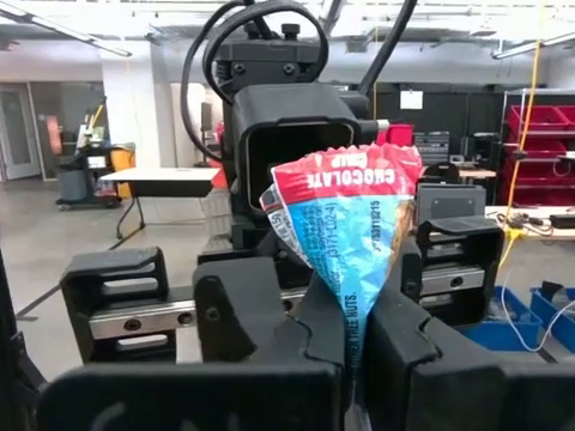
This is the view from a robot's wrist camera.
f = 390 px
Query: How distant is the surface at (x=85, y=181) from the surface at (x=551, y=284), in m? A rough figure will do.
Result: about 5.61 m
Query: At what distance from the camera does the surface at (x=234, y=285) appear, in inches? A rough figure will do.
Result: about 6 in
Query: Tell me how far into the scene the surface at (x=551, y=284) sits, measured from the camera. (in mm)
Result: about 2628 mm
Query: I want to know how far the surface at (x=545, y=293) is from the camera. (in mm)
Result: about 2622 mm
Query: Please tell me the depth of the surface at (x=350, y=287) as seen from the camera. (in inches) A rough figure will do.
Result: about 3 in
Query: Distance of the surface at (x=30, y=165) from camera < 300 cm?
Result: no
